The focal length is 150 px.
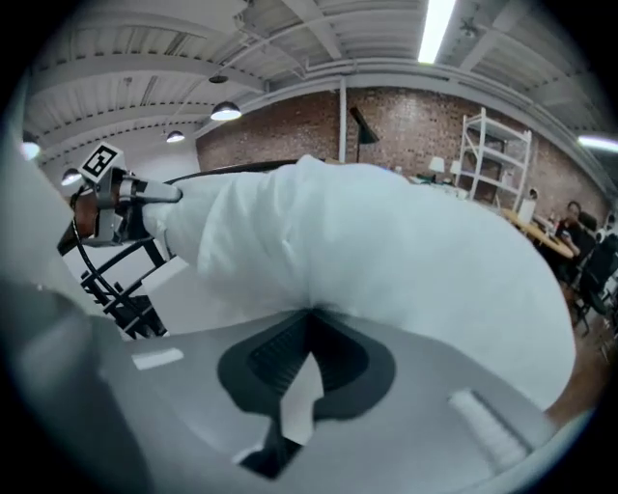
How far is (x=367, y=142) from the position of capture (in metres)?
0.718

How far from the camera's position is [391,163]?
7.350ft

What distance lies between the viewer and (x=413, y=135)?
6.032 feet

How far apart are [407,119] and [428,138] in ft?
1.588

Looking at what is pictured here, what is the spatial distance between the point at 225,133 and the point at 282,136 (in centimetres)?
223.8

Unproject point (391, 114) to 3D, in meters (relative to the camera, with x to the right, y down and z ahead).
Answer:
(1.379, -2.158, 1.829)

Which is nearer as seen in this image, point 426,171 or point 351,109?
point 351,109

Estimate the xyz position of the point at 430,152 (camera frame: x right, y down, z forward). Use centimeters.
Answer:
(203.0, -148.8, 183.8)

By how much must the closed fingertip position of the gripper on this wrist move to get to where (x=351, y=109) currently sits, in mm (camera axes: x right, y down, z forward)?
(208, -695, 450)

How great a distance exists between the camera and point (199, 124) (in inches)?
148.23

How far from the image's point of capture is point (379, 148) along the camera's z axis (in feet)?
7.242

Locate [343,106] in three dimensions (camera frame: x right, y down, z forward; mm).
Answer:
(569, -2360, 1997)

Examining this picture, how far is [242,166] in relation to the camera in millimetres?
948

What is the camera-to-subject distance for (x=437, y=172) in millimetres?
1880

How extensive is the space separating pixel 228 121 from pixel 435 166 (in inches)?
201.17

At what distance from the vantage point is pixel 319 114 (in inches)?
92.19

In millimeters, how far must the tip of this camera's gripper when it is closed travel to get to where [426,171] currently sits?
3049

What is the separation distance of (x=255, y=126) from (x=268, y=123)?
46.3 cm

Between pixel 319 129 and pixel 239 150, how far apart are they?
2468 millimetres

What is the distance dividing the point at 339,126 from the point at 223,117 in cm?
211.8

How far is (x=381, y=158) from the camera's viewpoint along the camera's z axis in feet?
7.479

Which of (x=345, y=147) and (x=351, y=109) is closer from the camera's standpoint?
(x=351, y=109)
